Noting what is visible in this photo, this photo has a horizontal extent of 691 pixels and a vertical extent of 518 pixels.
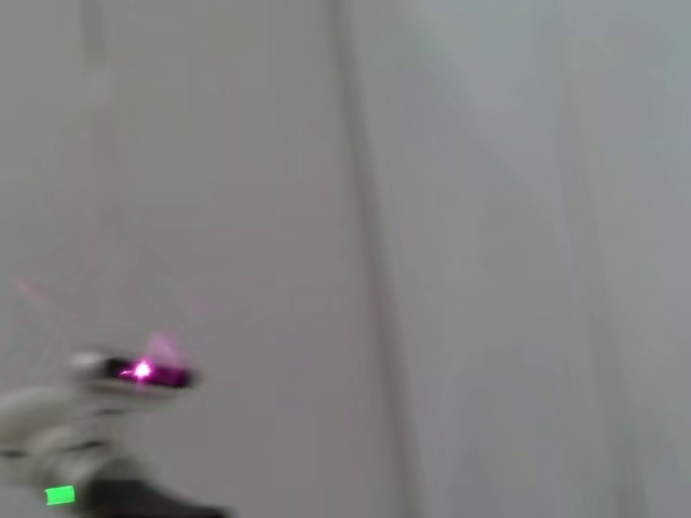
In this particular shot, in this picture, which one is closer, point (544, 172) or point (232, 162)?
point (544, 172)

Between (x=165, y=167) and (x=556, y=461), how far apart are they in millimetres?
560

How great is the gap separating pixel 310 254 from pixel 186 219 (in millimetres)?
169

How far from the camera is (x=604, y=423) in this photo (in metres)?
0.582

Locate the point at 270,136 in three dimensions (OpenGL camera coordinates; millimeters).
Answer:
(-110, 167, -877)

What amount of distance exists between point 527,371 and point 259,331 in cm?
34.4

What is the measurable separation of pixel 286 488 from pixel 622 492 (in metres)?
0.413

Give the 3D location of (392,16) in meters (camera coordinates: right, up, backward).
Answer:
(0.050, 0.308, -0.830)

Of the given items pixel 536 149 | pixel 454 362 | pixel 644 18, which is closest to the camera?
pixel 644 18

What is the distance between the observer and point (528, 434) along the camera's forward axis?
26.58 inches

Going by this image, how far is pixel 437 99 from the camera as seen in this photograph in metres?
0.756

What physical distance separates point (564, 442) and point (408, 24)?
50.8 centimetres

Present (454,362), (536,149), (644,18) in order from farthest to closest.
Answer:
(454,362) → (536,149) → (644,18)

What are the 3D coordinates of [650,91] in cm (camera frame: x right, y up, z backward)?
(22.3, 12.7, -49.5)

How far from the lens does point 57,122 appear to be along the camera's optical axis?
0.769m

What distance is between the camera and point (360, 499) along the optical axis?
2.821ft

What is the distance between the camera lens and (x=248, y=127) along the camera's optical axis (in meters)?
0.867

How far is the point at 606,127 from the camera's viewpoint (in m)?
0.539

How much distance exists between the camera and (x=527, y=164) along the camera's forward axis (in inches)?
24.87

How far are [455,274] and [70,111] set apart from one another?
49.0cm

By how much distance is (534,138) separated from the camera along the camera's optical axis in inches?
24.31

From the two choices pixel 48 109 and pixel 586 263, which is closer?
pixel 586 263
